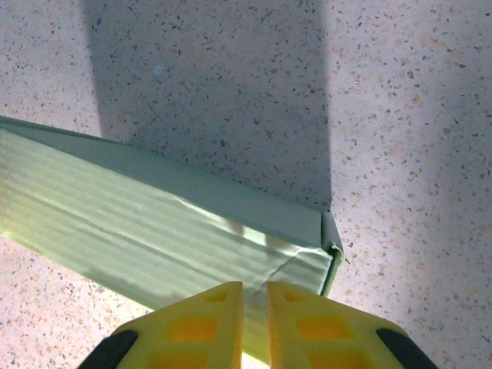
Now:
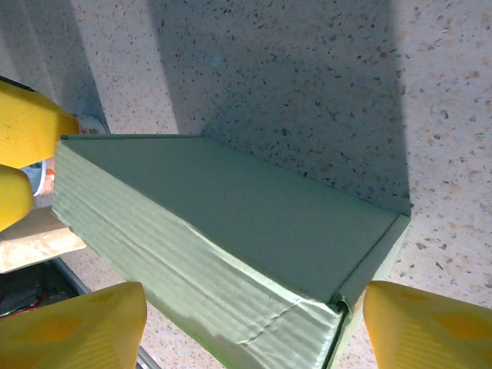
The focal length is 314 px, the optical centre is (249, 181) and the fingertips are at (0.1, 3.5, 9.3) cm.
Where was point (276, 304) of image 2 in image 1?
[274, 260]
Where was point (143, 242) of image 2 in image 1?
[115, 226]
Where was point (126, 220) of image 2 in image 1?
[92, 204]
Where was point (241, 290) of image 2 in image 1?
[239, 254]
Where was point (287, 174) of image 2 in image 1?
[225, 181]
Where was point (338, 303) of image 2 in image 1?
[328, 250]
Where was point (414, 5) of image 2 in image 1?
[336, 60]
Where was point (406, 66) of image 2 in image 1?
[328, 102]
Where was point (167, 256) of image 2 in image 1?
[148, 236]
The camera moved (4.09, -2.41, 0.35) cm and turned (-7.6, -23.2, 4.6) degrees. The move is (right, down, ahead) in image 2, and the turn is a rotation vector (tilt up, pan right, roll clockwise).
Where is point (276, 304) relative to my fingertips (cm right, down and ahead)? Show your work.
Same point in image 1: (274, 260)
Lens distortion: small
With the camera's turn undone = (274, 260) rotated by (7.6, 23.2, -4.6) degrees = (417, 216)
Disparity in x = 417 - 276 = 141 px
Pixels from centre = 417 - 249 = 168 px
Depth = (focal length * move right - pixels from centre * move ahead) / disparity = (314 * 4.09 - 168 * 0.35) / 141 = (1284.26 - 58.8) / 141 = 1225.46 / 141 = 8.7 cm
Right of the camera = (x - centre x) * depth / focal length = (276 - 249) * 8.7 / 314 = 0.7 cm
Down from the camera = (y - centre y) * depth / focal length = (304 - 181) * 8.7 / 314 = 3.4 cm
From the fingertips = (right, down, depth) - fingertips = (0.7, 3.4, 8.7) - (0.1, 3.5, 9.3) = (0.6, -0.1, -0.6) cm
If I closed now, would that point be between the fingertips? yes
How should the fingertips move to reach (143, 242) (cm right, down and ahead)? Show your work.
Same point in image 1: (115, 226)
Lens distortion: small
With the camera's turn undone = (115, 226) rotated by (7.6, 23.2, -4.6) degrees = (252, 186)
Disparity in x = 252 - 143 = 109 px
Pixels from centre = 252 - 249 = 3 px
Depth = (focal length * move right - pixels from centre * move ahead) / disparity = (314 * 4.09 - 3 * 0.35) / 109 = (1284.26 - 1.05) / 109 = 1283.21 / 109 = 11.8 cm
Right of the camera = (x - centre x) * depth / focal length = (143 - 249) * 11.8 / 314 = -4.0 cm
Down from the camera = (y - centre y) * depth / focal length = (242 - 181) * 11.8 / 314 = 2.3 cm
From the fingertips = (right, down, depth) - fingertips = (-4.0, 2.3, 11.8) - (0.1, 3.5, 9.3) = (-4.1, -1.2, 2.5) cm
If I closed now, would that point be between the fingertips? no
